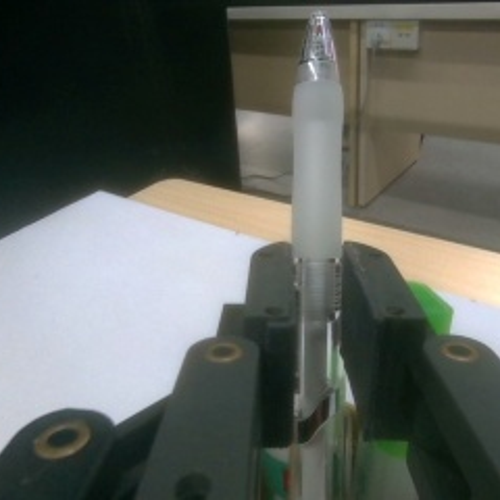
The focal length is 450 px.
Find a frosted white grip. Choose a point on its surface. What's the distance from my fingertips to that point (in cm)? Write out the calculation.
Where the fingertips would meet: at (312, 276), depth ≈ 11.2 cm
Frosted white grip: at (317, 101), depth ≈ 9.1 cm
Forward = object depth − fingertip depth = 9.1 − 11.2 = -2.1 cm
Right of the fingertips ≈ -0.1 cm
Down from the fingertips ≈ -3.7 cm
Total distance = √(forward² + right² + down²) = √((-2.1)² + (-0.1)² + (-3.7)²) = 4.3 cm
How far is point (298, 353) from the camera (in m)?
0.086
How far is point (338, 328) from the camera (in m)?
0.089
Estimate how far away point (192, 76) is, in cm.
115.1
